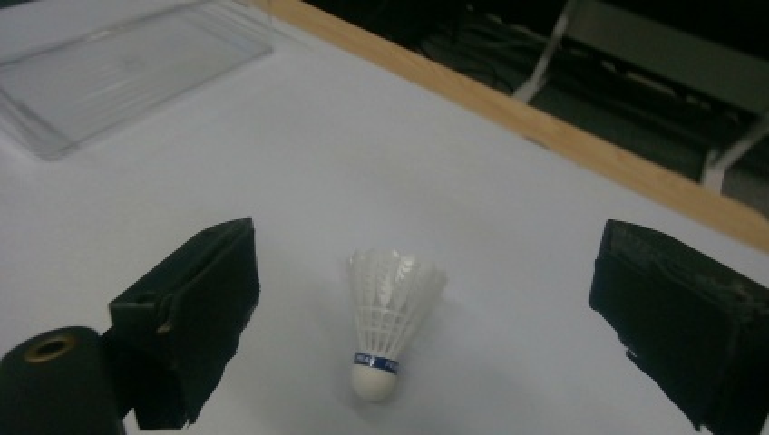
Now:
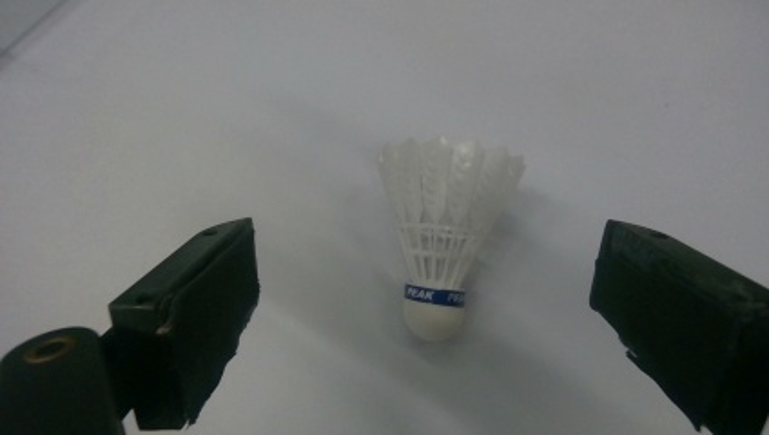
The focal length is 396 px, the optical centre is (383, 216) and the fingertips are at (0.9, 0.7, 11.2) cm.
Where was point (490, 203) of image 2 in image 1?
[421, 299]
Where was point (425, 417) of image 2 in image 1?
out of view
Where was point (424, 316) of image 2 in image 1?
[367, 377]
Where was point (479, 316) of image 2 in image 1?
[407, 389]
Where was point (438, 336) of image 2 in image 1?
[375, 396]
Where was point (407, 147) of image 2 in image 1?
[370, 253]
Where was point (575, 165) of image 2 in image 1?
[485, 288]
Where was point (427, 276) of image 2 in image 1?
[372, 347]
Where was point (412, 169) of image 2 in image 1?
[372, 268]
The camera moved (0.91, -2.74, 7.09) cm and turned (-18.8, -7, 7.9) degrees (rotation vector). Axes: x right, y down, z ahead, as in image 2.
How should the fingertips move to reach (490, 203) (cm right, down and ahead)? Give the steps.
Same point in image 1: (421, 299)
Lens distortion: small
With the camera's turn undone = (421, 299) rotated by (18.8, 7, -7.9) degrees = (472, 159)
Disparity in y = 159 - 203 = -44 px
Pixels from centre = 159 - 216 = -57 px
Depth = (focal length * move down - pixels from centre * move ahead) / disparity = (396 * (-2.74) - (-57) * 7.09) / (-44) = (-1085.04 - (-404.13)) / (-44) = -680.91 / (-44) = 15.5 cm
Right of the camera = (x - centre x) * depth / focal length = (490 - 383) * 15.5 / 396 = 4.2 cm
Down from the camera = (y - centre y) * depth / focal length = (203 - 216) * 15.5 / 396 = -0.5 cm
From the fingertips = (right, down, depth) - fingertips = (4.2, -0.5, 15.5) - (0.9, 0.7, 11.2) = (3.3, -1.2, 4.3) cm
Between the fingers? no
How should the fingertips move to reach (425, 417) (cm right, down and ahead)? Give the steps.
Same point in image 1: out of view, so can't triangulate
Estimated depth ≈ 16.6 cm
Right of the camera = (x - centre x) * depth / focal length = (425 - 383) * 16.6 / 396 = 1.8 cm
Down from the camera = (y - centre y) * depth / focal length = (417 - 216) * 16.6 / 396 = 8.4 cm
From the fingertips = (right, down, depth) - fingertips = (1.8, 8.4, 16.6) - (0.9, 0.7, 11.2) = (0.9, 7.7, 5.4) cm
Between the fingers? no
